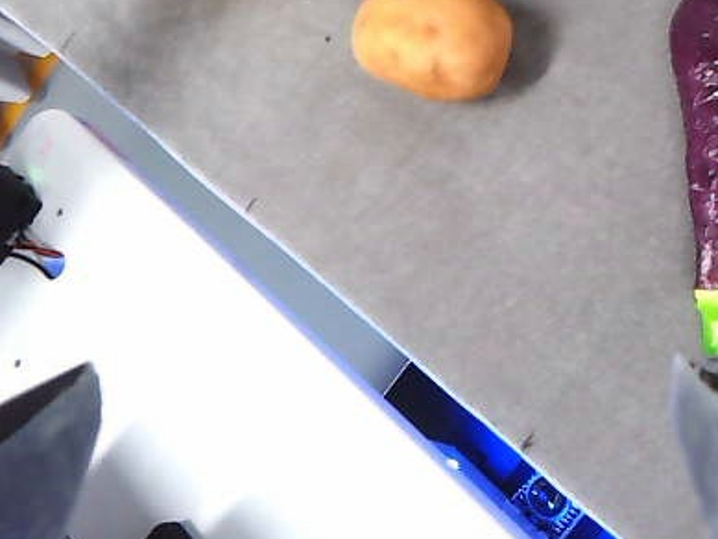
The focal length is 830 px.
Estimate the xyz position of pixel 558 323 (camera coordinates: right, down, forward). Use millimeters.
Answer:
(98, 27, 409)

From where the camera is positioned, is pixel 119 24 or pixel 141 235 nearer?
pixel 141 235

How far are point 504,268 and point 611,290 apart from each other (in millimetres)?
56

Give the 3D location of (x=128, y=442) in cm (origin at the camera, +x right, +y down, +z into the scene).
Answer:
(-14.0, 10.5, 52.3)

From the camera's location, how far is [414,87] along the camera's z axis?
0.434 m

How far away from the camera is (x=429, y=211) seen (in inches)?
17.84

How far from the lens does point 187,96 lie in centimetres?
55.2

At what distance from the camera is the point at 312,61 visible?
0.510 metres

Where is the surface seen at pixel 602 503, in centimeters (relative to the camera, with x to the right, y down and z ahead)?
(11.2, 10.7, 38.4)

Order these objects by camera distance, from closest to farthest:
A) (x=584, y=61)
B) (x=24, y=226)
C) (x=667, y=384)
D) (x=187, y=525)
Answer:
(x=667, y=384)
(x=584, y=61)
(x=187, y=525)
(x=24, y=226)

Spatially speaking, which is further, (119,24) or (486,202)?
(119,24)

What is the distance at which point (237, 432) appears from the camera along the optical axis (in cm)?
48.6

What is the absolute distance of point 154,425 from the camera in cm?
51.5

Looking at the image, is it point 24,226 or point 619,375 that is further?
point 24,226

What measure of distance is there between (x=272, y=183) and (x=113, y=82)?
0.164 metres

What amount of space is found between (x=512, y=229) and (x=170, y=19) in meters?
0.296

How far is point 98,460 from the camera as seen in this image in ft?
1.741

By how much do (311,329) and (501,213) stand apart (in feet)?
0.441

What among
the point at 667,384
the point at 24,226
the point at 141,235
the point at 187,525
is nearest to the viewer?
the point at 667,384

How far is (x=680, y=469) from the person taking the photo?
37.1 cm

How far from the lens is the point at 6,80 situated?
5.582ft

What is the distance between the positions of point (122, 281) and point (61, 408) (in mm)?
446

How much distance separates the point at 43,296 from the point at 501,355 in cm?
32.6
